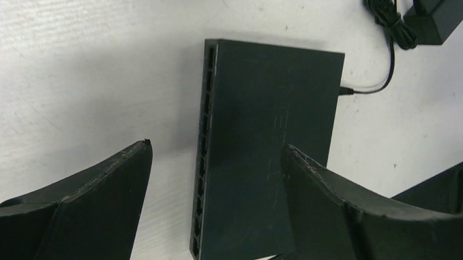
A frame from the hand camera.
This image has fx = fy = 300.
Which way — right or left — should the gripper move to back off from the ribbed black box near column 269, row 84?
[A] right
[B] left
[B] left
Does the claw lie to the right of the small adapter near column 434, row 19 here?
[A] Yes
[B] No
[B] No
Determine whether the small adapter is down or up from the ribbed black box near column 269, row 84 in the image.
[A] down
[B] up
[B] up
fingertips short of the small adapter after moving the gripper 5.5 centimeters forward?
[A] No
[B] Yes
[B] Yes
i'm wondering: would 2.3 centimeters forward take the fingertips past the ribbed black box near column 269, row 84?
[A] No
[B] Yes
[A] No
